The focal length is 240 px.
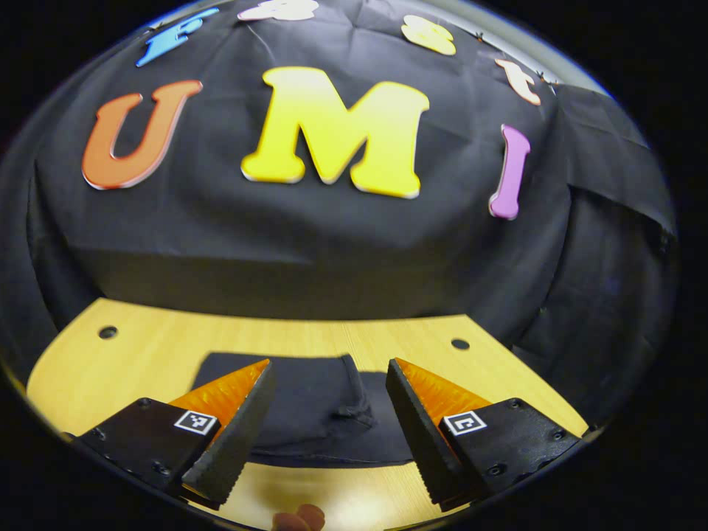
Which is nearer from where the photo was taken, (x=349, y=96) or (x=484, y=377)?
(x=349, y=96)

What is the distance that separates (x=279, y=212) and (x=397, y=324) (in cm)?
42.3

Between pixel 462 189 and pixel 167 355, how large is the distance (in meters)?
0.73

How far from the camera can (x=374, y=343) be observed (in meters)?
0.52

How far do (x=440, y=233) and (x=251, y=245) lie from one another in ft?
1.25

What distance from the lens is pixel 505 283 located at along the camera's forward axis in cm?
62.7

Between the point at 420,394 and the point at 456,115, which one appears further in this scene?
the point at 456,115

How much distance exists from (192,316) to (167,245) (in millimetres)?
217

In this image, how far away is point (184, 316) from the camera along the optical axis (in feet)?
1.45

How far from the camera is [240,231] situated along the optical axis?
0.37m

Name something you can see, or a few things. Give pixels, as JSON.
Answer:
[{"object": "dark jeans", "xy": [318, 413]}]

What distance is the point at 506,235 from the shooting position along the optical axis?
1.801 feet

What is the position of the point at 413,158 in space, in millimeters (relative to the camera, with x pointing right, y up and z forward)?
(116, 233, 400)

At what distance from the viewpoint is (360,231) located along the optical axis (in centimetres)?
42.7

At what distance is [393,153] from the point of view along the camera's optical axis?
38.8 cm

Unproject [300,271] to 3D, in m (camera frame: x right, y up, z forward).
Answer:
(-0.099, -0.011, 0.427)

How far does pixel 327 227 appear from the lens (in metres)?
0.41

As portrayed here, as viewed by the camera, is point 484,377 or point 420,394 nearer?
point 420,394
